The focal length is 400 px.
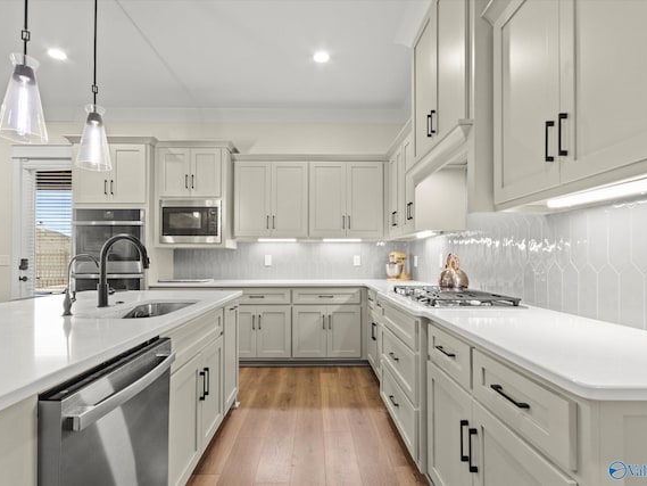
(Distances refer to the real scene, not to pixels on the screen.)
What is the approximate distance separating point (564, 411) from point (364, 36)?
9.88 feet

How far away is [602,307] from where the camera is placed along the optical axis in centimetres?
157

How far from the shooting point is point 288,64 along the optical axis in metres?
3.57

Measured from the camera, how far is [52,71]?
3731 mm

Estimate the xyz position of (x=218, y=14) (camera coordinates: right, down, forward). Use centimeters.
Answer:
(-75, -163, 281)

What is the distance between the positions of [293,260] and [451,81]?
3.16m

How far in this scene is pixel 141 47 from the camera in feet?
10.8

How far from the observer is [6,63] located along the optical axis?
359cm

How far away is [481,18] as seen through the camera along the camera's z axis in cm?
176

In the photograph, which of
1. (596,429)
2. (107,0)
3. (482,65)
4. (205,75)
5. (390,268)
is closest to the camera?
(596,429)

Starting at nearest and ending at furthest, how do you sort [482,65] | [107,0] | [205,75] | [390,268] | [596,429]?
[596,429], [482,65], [107,0], [205,75], [390,268]

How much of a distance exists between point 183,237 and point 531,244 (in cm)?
336

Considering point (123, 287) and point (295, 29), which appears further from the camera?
point (123, 287)

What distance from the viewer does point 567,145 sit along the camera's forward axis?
4.07 ft

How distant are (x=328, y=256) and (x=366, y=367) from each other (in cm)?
137

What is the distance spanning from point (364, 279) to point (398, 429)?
2401 millimetres

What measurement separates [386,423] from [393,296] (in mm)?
904

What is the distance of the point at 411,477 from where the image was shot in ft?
6.83

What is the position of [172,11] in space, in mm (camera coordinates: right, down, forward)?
(-1075, -1639, 2788)

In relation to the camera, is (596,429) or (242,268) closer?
(596,429)

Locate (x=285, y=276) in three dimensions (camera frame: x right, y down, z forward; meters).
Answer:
(-0.46, 0.40, 4.79)

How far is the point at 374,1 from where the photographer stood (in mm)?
2705

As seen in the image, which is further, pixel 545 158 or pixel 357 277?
pixel 357 277
